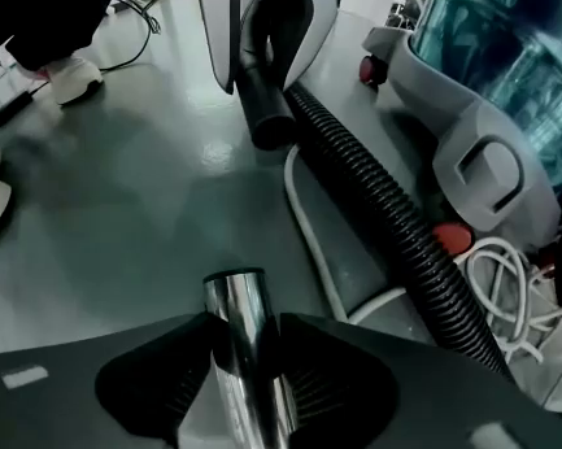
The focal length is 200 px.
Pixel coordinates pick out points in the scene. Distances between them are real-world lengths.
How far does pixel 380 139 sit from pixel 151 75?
358 millimetres

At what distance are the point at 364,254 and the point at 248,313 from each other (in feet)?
0.308

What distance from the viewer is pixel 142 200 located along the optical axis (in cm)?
13.6

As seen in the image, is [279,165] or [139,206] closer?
[139,206]

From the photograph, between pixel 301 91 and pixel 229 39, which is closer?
pixel 229 39

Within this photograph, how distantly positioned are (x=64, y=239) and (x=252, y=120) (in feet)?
0.607

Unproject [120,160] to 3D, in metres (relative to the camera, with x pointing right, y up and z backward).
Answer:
(-0.159, 0.065, -0.150)

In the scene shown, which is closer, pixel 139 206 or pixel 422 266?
pixel 422 266

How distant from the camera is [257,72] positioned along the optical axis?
12.2 centimetres

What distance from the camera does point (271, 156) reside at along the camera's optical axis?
17.3cm

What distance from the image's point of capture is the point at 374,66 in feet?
0.808

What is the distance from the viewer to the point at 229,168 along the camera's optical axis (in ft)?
0.528

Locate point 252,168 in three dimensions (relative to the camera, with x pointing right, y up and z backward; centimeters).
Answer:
(-2.4, 4.9, -16.4)

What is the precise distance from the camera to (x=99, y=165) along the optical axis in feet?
0.472

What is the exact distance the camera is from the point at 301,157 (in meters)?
0.176

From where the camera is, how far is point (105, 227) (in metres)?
0.120

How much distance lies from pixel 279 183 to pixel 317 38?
0.394 ft
